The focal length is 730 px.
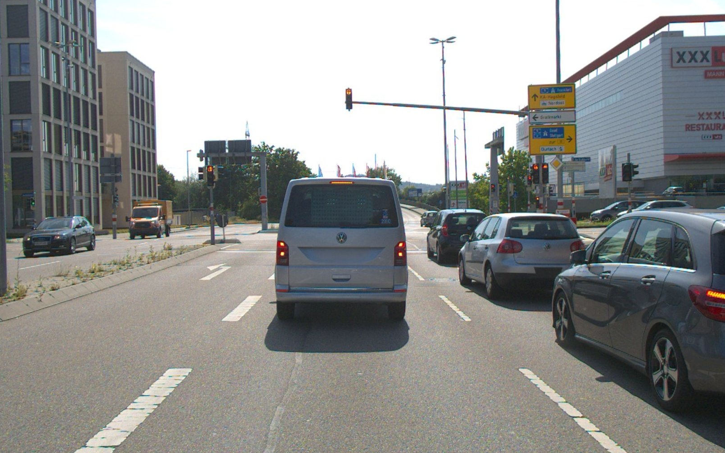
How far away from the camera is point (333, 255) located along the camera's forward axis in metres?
9.79

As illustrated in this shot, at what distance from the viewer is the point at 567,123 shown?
30551mm

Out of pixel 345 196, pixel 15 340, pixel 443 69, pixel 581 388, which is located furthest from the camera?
pixel 443 69

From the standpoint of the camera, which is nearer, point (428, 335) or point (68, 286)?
point (428, 335)

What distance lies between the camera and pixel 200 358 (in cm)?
760

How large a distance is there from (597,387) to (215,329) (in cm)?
500

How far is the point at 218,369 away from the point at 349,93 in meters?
23.9

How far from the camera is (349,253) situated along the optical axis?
9.85 metres

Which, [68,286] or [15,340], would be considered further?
[68,286]

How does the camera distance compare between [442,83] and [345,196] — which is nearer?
[345,196]

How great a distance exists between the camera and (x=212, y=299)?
12.7 meters

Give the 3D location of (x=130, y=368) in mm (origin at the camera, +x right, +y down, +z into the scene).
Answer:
(-2262, 1319, 7099)

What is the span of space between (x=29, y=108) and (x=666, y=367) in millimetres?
74590

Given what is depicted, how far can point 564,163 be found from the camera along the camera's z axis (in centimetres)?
3186

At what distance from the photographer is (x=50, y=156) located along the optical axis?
72.6m

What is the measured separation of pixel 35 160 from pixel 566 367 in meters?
72.1

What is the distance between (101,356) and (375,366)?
298 cm

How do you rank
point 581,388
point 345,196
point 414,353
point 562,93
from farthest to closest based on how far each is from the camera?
point 562,93
point 345,196
point 414,353
point 581,388

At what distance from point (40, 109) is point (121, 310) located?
219 feet

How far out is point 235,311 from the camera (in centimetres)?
1114

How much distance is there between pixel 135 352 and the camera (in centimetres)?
804

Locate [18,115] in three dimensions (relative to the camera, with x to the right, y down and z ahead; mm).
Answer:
(-33488, -10277, 70513)

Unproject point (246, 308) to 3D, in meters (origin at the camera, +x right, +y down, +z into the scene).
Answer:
(-1.83, 1.23, 11.43)
